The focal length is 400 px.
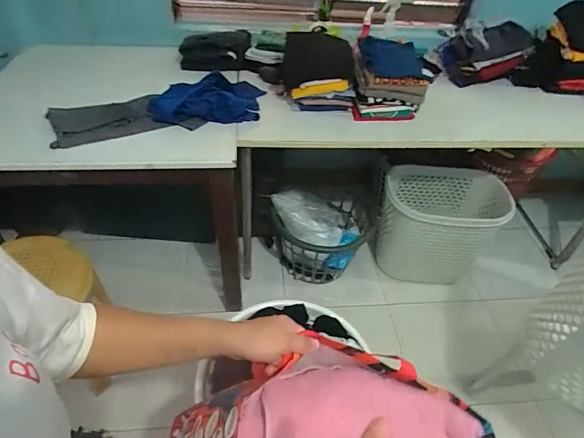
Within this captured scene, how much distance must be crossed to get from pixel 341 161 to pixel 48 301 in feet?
4.94

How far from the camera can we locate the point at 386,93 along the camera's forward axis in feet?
3.84

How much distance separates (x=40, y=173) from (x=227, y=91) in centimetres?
55.7

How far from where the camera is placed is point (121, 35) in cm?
147.0

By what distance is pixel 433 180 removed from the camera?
1.57 meters

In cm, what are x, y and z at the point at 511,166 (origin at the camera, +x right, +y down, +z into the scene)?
(92.5, -22.0, 166.7)

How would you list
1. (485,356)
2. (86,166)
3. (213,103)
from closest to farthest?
(86,166), (213,103), (485,356)

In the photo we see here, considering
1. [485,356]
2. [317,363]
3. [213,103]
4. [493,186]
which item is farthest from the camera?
[493,186]

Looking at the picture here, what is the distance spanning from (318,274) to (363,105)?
2.140 feet

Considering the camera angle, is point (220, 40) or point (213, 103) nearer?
point (213, 103)

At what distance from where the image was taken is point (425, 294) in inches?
62.46

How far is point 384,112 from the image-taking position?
1213 millimetres

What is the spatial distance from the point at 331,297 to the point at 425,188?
0.57 metres

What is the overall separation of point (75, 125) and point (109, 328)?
0.84 metres

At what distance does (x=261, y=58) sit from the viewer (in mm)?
1372

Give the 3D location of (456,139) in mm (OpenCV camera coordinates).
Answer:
(490, -237, 1181)

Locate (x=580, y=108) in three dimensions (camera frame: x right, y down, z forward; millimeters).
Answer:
(947, -364, 1301)

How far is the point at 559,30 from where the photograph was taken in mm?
1462

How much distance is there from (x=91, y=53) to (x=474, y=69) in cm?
134.9

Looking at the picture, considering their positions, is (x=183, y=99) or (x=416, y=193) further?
(x=416, y=193)

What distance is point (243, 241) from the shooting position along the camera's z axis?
154.7 centimetres

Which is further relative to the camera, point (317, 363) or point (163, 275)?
point (163, 275)

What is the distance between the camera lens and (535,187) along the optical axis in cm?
210.6
